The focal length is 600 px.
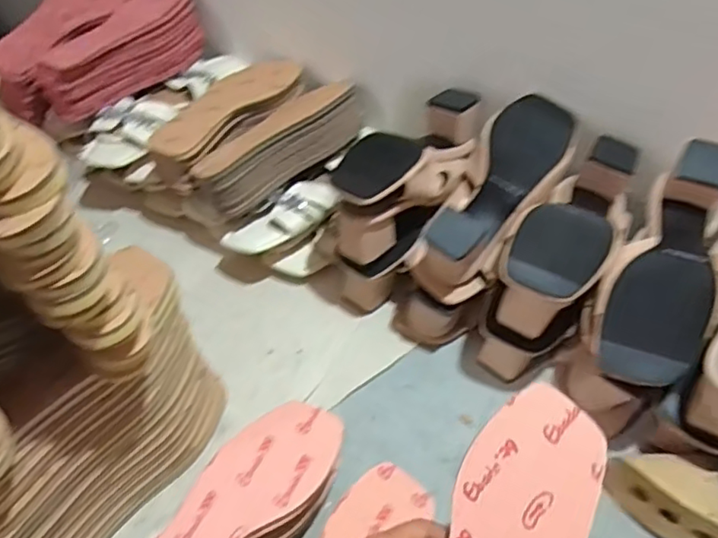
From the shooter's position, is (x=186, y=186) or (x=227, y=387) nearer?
(x=227, y=387)

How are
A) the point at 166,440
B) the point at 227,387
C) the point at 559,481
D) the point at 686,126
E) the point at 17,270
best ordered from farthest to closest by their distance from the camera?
1. the point at 686,126
2. the point at 227,387
3. the point at 166,440
4. the point at 559,481
5. the point at 17,270

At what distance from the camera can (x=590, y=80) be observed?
831mm

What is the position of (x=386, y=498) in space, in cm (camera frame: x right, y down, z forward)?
(2.3, 19.8, 52.0)

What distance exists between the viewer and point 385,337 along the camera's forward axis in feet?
2.279

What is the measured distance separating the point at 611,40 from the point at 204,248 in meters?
0.615

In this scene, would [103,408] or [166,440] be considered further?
[166,440]

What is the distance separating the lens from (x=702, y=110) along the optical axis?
2.636 feet

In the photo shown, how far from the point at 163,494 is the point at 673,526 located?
0.467 metres

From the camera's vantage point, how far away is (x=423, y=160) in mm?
628

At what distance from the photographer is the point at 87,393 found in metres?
0.443

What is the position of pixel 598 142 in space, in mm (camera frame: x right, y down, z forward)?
(256, -136, 663)

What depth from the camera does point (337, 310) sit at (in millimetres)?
715

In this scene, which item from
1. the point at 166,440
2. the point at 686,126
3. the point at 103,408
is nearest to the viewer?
the point at 103,408

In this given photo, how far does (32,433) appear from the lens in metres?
0.419

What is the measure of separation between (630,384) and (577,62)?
47.4cm

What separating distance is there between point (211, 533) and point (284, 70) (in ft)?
1.959

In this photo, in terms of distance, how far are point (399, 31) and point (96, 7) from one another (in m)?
0.430

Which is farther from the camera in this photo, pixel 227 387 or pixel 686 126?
pixel 686 126

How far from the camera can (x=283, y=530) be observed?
495 mm

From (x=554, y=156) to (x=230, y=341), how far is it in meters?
0.400

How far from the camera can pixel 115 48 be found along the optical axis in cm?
76.1

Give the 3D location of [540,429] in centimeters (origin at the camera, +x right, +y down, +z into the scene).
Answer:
(12.1, 10.8, 41.3)
